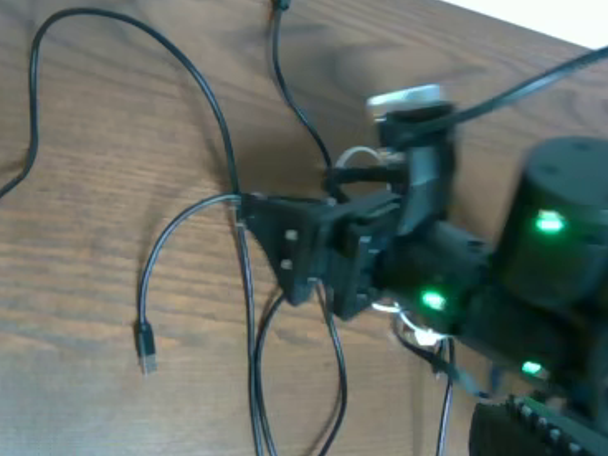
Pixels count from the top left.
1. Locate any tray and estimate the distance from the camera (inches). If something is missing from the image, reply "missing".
missing
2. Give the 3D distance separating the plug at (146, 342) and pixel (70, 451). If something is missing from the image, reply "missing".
3.4 inches
